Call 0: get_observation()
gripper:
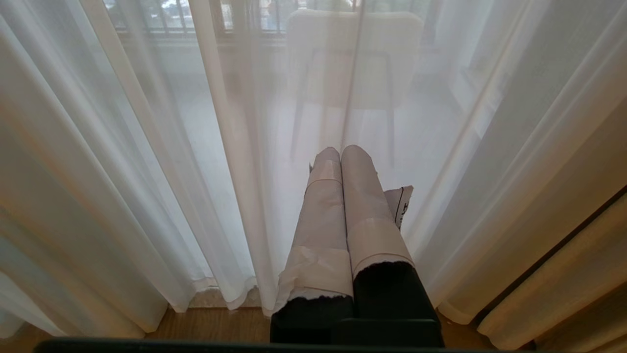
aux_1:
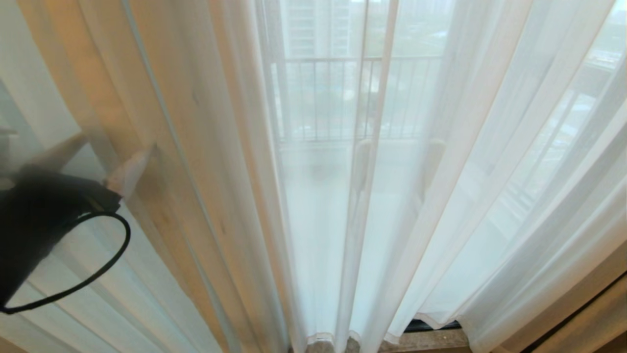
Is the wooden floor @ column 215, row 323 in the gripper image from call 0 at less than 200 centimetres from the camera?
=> yes
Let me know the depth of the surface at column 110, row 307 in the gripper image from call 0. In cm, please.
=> 78.6 centimetres
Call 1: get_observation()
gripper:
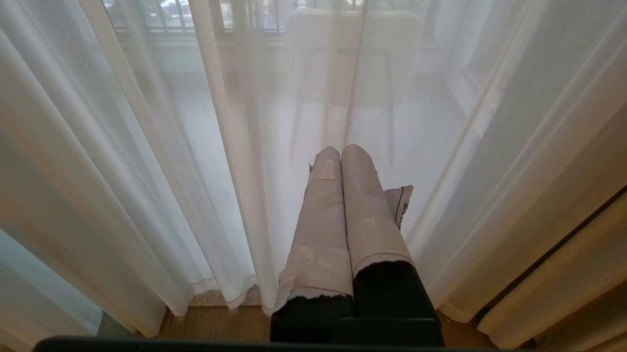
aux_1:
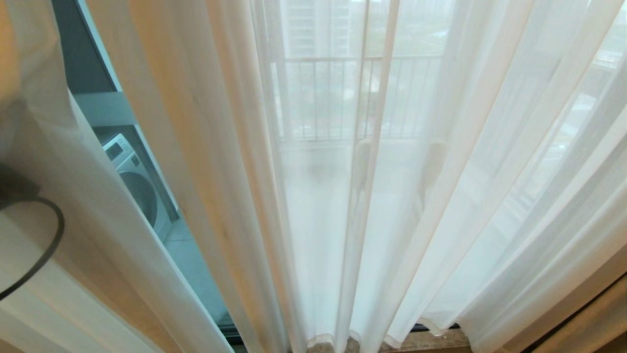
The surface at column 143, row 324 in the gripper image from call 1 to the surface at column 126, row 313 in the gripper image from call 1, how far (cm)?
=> 10.0 centimetres
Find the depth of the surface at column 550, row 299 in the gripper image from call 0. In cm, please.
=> 71.4 centimetres
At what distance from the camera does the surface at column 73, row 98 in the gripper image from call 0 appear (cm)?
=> 50.7 centimetres
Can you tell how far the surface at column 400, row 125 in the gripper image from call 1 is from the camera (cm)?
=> 59.5 centimetres
